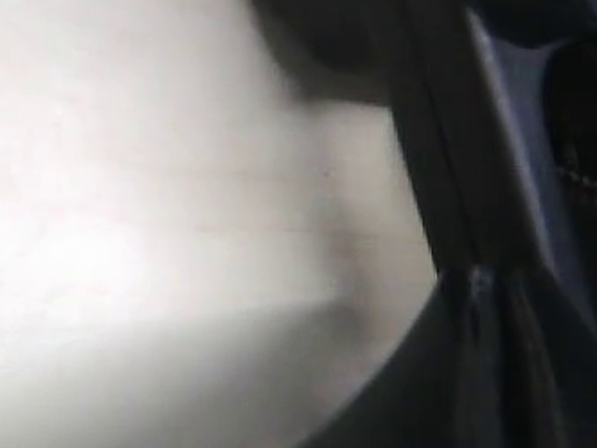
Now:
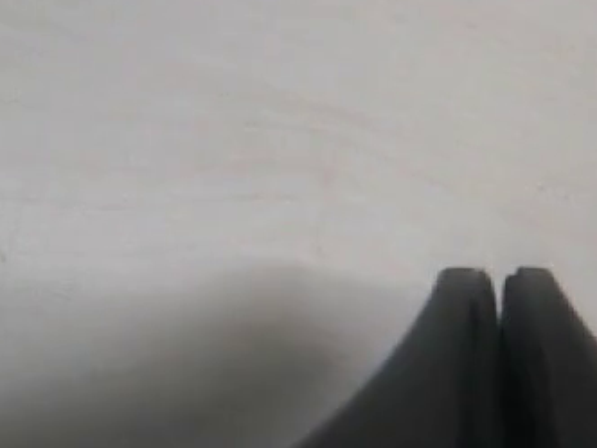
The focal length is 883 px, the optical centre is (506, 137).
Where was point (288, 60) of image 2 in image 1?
out of view
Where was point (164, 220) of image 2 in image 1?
out of view
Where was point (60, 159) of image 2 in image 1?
out of view
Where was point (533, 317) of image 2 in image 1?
on the gripper
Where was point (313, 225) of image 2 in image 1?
out of view
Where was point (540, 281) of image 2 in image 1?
on the gripper
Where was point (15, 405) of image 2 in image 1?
out of view
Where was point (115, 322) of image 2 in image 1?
out of view
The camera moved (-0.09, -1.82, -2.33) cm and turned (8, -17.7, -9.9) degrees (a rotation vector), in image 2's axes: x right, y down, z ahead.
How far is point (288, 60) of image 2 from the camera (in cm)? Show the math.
Match in image 1: out of view, so can't triangulate
Estimated depth ≈ 14.8 cm
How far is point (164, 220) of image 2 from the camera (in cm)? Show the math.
Match in image 1: out of view, so can't triangulate
Estimated depth ≈ 13.2 cm
